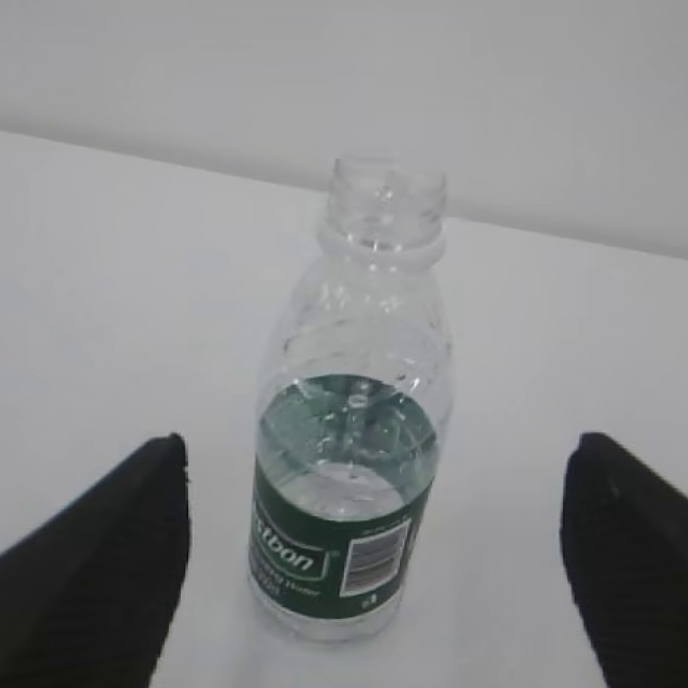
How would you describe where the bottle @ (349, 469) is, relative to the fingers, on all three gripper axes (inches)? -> 0.2 inches left, then 2.0 inches down, then 2.5 inches forward
